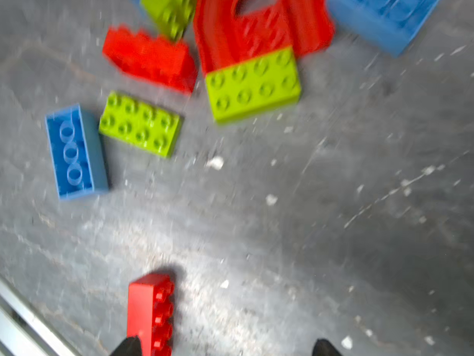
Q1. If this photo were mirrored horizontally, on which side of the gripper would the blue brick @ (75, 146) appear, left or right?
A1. right

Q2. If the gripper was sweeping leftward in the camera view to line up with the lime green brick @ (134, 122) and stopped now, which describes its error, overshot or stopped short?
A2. stopped short

